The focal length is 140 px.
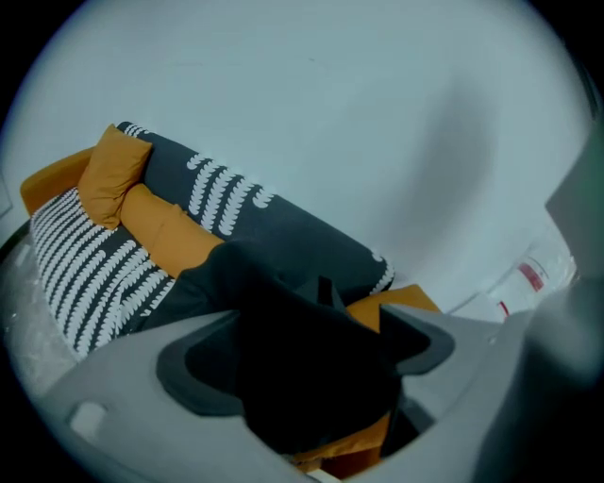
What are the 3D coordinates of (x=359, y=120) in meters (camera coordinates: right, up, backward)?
(0.129, 0.292, -0.271)

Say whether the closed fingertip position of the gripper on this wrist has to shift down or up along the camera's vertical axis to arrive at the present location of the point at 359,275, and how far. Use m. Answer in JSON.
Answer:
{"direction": "down", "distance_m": 0.059}

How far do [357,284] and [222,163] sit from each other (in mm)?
587

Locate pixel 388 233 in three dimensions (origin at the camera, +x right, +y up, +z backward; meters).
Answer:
(0.262, 0.024, -0.416)

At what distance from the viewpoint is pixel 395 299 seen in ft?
1.276

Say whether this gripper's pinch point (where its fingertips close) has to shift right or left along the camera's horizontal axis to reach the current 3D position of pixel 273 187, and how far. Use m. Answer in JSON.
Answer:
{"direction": "left", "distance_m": 0.105}

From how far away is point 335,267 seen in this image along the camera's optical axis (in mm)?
430

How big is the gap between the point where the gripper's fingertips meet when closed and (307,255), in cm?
31.0

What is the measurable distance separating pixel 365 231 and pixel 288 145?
1.101ft

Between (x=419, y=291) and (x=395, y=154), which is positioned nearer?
(x=395, y=154)

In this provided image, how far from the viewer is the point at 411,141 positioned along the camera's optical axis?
267mm

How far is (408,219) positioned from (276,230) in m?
0.398

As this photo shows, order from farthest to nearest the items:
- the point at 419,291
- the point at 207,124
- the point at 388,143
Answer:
the point at 419,291 → the point at 207,124 → the point at 388,143

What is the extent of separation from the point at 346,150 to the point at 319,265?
329 mm

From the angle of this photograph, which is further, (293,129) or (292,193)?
(292,193)

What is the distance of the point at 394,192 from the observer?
1.143 feet

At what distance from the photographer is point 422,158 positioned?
0.282m

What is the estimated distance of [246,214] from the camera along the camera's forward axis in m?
0.386

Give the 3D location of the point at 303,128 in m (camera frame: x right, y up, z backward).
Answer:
(-0.006, 0.284, -0.306)

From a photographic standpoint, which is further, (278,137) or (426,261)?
(426,261)

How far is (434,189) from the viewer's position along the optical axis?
31.3 centimetres

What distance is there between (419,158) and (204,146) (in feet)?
2.108

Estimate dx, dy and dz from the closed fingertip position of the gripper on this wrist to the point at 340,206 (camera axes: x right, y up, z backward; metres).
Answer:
(0.092, 0.155, -0.290)

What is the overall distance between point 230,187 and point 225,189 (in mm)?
18

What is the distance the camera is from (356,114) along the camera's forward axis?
265mm

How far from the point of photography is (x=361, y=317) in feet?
1.189

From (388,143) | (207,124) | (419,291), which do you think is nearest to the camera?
(388,143)
